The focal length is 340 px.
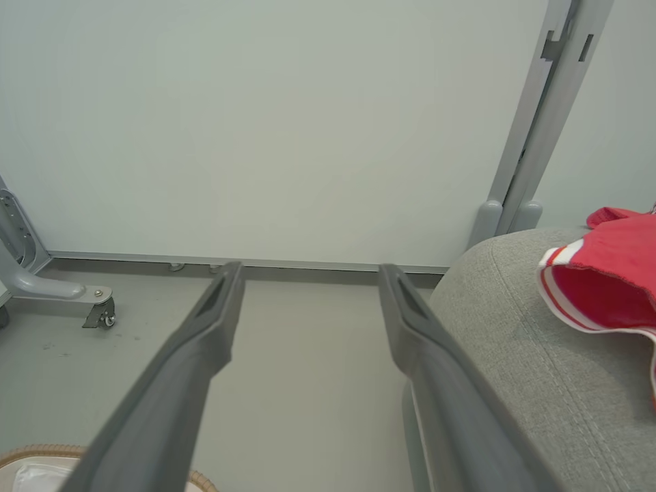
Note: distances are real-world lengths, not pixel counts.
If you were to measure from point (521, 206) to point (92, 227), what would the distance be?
2.790 ft

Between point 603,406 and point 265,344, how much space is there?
0.516 meters

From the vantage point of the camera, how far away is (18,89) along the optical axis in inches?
19.86

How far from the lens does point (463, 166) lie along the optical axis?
0.584 m

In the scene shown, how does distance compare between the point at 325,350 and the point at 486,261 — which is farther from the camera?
the point at 325,350

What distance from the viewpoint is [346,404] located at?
0.545m

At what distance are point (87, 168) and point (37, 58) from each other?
0.192 metres

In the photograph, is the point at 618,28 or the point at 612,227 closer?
the point at 612,227

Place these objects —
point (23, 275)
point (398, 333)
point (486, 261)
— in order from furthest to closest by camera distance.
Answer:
point (23, 275) → point (486, 261) → point (398, 333)

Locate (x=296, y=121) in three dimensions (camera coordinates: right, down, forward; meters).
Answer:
(-0.052, -0.203, 0.543)

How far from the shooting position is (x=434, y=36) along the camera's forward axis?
0.475m

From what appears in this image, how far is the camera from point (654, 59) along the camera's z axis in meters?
0.484

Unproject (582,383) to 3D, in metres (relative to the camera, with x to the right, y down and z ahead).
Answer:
(0.164, 0.089, 0.225)

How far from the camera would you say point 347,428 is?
513mm

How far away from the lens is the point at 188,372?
68 millimetres

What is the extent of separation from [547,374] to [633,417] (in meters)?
0.050

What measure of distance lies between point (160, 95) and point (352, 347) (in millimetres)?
553

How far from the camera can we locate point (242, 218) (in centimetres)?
65.2

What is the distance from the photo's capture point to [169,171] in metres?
0.595

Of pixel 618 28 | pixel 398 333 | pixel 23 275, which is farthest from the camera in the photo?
pixel 23 275

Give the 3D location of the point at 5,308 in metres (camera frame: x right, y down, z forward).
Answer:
(-0.695, 0.136, 0.644)

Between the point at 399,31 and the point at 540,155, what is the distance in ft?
1.010

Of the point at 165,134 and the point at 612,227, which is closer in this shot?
the point at 612,227
